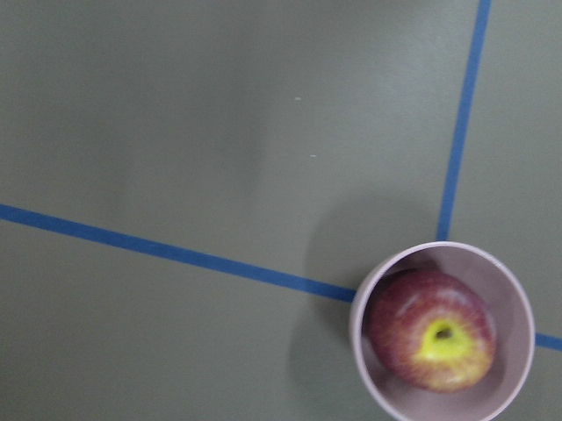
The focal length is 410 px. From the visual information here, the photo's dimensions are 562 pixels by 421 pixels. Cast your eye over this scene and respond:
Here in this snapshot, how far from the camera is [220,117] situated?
0.32m

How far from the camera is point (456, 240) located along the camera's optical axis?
0.33m

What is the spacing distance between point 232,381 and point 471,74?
12.41 inches

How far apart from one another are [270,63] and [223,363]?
0.23m

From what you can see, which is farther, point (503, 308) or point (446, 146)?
point (446, 146)

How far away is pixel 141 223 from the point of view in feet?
0.99

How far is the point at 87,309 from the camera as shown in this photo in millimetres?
293

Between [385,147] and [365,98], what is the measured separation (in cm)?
4.3

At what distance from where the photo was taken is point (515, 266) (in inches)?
13.22

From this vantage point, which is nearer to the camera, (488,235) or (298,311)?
(298,311)

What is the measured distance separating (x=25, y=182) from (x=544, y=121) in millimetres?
419

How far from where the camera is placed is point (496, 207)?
1.110 ft

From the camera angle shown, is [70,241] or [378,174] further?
[378,174]

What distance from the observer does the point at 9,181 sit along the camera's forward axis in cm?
29.2

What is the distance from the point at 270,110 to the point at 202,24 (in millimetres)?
86

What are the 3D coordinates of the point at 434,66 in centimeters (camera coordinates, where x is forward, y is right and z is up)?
(34.0, 12.8, 12.2)

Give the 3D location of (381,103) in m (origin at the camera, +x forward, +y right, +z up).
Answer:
(0.333, 0.082, 0.089)

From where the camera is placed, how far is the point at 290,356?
30.8cm

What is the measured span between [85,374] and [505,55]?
420mm

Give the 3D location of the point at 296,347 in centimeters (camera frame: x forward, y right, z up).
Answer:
(30.9, 1.2, -10.3)

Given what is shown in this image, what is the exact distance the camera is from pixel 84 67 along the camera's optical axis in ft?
1.00
